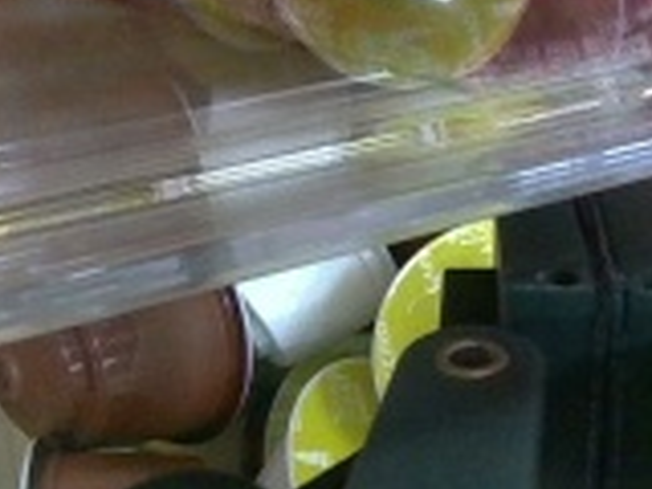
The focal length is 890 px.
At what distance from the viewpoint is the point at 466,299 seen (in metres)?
0.094

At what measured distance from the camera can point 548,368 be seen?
0.083 meters

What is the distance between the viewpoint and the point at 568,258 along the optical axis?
0.284 feet

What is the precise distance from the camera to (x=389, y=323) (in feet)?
0.532

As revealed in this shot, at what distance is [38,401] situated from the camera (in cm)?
16.9

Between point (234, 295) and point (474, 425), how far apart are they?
113mm

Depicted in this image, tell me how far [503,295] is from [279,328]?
0.101 meters

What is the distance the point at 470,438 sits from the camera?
0.067 meters

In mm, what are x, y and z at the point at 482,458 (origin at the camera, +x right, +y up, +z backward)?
(12, -16, -64)

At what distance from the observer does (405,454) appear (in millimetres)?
66

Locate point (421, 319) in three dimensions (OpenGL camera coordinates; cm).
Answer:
(1.8, -1.4, -16.4)

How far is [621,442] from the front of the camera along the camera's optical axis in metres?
0.083

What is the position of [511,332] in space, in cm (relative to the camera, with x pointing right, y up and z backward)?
(1.8, -0.9, -8.5)

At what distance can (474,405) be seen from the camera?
71 mm
